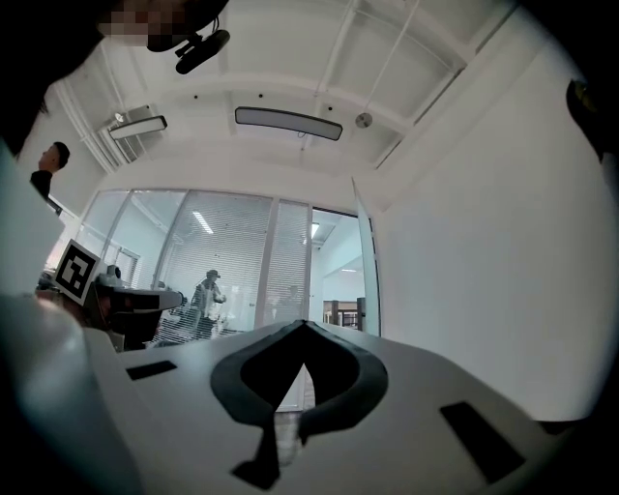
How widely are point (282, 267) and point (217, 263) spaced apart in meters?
0.678

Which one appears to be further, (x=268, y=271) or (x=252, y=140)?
(x=252, y=140)

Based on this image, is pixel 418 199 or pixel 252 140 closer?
pixel 418 199

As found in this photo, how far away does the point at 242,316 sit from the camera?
4.019 feet

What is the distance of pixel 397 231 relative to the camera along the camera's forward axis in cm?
184.0

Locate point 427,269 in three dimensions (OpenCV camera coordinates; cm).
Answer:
(126.0, 23.0, 130.9)

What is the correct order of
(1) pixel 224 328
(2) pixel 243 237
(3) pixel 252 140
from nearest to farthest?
1. (1) pixel 224 328
2. (2) pixel 243 237
3. (3) pixel 252 140

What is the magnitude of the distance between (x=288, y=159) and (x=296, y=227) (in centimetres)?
125.7

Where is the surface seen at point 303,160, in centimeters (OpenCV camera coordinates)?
(-9.5, -142.8, 216.9)

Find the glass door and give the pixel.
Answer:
(367, 276)

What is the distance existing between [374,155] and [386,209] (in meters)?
1.207

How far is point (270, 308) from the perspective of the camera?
1.326 meters

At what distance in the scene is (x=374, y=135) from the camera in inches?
80.42

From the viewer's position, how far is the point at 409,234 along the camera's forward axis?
5.383ft

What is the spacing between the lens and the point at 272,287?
140.2 cm

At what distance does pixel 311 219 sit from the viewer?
179.2 centimetres

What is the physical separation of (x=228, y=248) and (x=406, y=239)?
6.902 ft

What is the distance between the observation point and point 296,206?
1.818m
